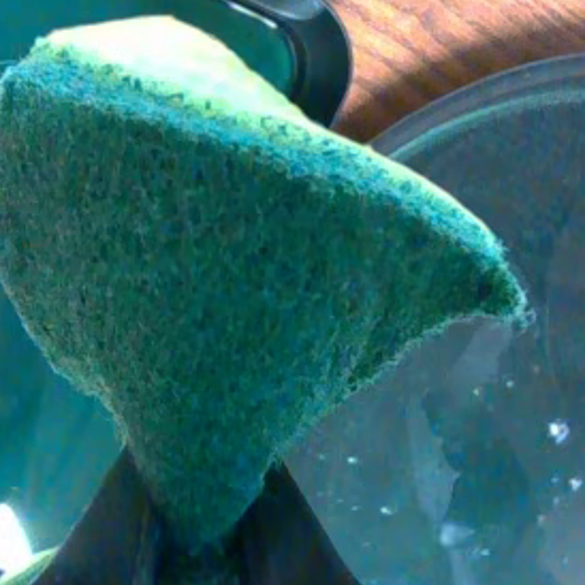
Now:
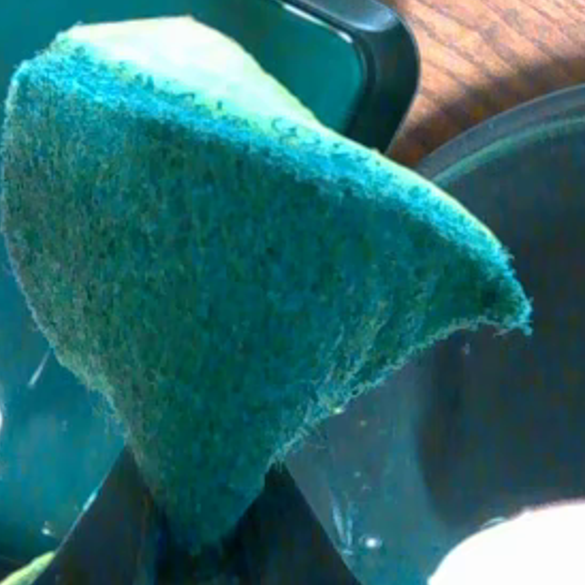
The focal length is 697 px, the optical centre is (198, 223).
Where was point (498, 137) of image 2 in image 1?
[437, 128]
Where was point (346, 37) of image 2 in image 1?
[274, 26]
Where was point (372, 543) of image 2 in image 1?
hidden
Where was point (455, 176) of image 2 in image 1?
hidden
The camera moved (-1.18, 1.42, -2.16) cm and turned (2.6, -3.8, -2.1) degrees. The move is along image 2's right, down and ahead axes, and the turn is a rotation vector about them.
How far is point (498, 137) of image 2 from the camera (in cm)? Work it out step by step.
In image 1: (437, 128)
Lens distortion: small
With the camera's turn undone = (437, 128) rotated by (-2.6, 3.8, 2.1) degrees = (491, 168)
Shift in y = 168 − 137 = 31 px
Pixels from centre = 168 − 223 = -55 px
Depth = (focal length × move down − pixels from centre × move ahead) ÷ shift = (697 × 1.42 − (-55) × (-2.16)) ÷ 31 = (989.74 − 118.8) ÷ 31 = 870.94 ÷ 31 = 28.1 cm
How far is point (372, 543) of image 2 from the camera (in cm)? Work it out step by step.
In image 1: hidden, so can't triangulate
Estimated depth ≈ 30.9 cm
